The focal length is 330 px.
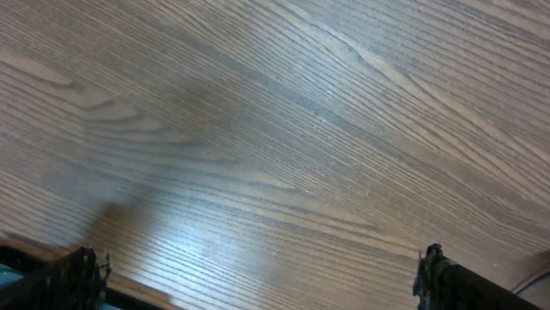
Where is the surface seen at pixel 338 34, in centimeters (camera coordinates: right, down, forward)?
(6.4, -12.1, 33.3)

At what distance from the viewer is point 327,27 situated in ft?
1.083

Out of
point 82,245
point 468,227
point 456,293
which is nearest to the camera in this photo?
point 456,293

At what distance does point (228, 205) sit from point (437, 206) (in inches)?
9.48

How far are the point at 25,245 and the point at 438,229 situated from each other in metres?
0.472

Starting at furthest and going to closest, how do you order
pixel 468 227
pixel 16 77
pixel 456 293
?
pixel 468 227 > pixel 16 77 > pixel 456 293

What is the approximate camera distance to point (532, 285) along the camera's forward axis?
0.432 meters

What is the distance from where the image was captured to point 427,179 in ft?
1.252

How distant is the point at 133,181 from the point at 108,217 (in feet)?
0.167

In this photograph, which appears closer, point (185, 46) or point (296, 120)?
point (185, 46)

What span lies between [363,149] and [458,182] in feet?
0.399

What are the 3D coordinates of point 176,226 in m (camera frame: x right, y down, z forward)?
(-0.110, 0.080, 0.368)

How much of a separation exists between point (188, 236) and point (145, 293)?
9.0 centimetres

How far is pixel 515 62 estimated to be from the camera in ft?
1.172

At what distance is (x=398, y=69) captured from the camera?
34.7cm

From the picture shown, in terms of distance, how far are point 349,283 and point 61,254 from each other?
335mm

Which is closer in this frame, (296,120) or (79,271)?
(79,271)

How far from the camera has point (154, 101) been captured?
33.2 cm

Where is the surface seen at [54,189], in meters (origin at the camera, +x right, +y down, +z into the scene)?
(-0.235, 0.037, 0.344)

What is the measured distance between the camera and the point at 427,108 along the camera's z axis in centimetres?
36.1

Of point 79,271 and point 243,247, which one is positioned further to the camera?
point 243,247

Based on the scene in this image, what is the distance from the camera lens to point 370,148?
0.366 metres

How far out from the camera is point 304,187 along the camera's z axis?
370mm
